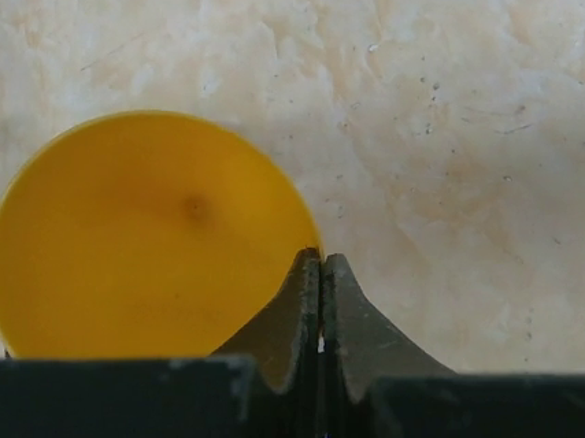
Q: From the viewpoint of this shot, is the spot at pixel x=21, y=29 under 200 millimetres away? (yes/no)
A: no
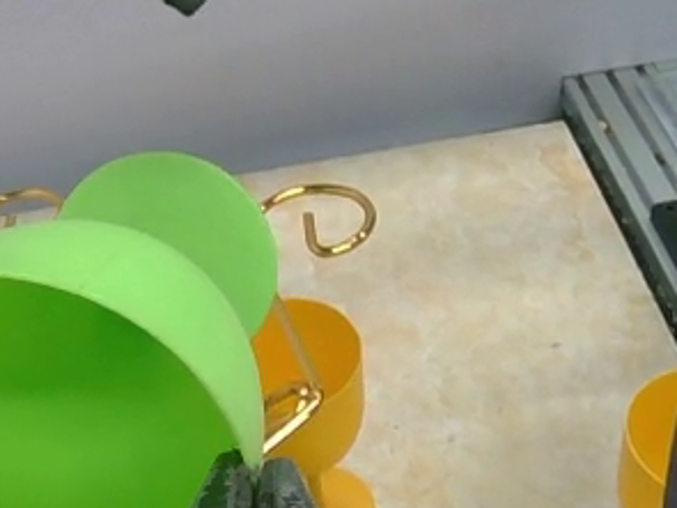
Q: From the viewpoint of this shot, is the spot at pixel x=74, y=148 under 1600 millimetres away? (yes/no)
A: yes
